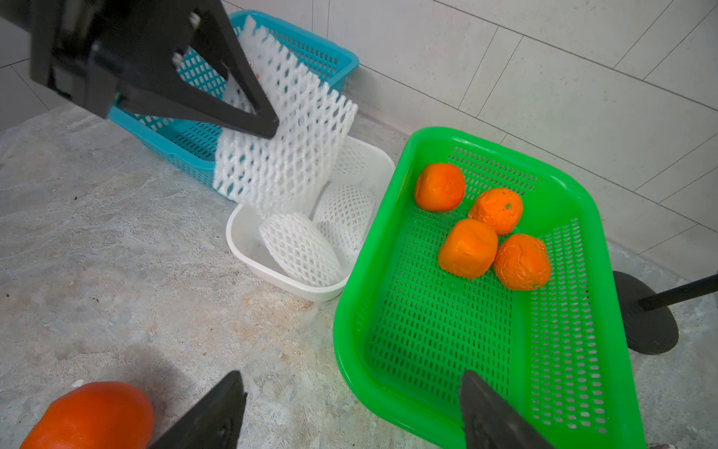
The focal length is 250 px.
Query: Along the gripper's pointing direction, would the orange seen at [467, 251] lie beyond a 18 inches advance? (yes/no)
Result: No.
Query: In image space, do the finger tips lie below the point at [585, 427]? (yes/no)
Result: No.
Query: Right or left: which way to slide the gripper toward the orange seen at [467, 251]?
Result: Right.
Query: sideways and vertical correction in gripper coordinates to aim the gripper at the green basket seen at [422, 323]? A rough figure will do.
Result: Right: 4 inches and down: 6 inches.
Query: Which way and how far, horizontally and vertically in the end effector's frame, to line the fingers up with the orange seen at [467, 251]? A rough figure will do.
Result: Right: 6 inches and down: 3 inches.
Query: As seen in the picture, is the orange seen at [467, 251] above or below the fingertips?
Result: Above.
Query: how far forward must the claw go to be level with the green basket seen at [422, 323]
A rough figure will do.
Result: 7 inches.
